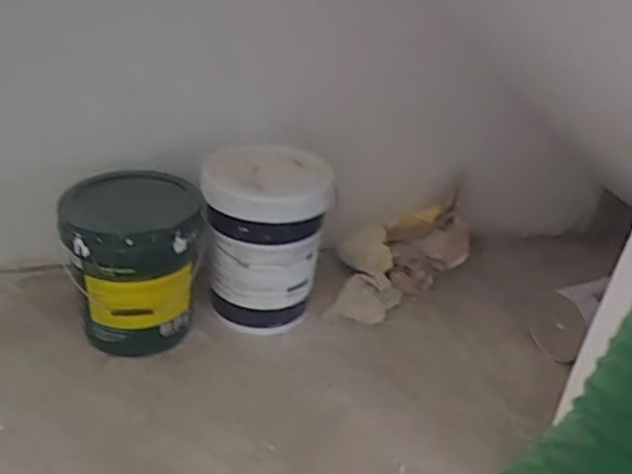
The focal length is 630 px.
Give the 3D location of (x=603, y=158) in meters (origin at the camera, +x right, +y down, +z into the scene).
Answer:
(0.836, -0.229, 1.916)

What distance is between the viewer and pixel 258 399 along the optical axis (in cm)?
135.6

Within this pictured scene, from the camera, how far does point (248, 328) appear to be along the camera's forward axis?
1510mm

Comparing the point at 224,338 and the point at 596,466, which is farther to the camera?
the point at 224,338

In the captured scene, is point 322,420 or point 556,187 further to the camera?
point 556,187

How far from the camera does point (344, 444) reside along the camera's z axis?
1276 millimetres

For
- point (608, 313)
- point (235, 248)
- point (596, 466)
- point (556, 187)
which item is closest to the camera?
point (596, 466)

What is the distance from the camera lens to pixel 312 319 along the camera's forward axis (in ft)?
5.24

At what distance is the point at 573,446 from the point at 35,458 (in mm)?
1039

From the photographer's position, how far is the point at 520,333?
154.4 cm

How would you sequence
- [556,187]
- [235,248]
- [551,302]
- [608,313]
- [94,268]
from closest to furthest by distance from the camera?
[608,313], [94,268], [235,248], [551,302], [556,187]

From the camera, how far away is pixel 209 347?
1.51 m

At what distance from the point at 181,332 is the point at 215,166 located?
38.9cm

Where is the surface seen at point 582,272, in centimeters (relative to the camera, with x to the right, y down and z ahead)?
(77.8, 10.5, 192.4)

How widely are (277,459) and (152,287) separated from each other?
432 mm

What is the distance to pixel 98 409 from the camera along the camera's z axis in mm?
1260

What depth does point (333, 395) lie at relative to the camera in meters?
1.39

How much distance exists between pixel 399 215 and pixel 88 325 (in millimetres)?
840

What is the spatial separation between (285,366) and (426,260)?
50.2 centimetres

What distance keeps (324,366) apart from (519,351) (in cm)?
45.3

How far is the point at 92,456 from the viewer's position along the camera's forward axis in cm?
116.1

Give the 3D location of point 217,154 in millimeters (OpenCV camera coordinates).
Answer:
(-225, -189, 1415)

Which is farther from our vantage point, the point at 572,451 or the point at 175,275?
the point at 175,275
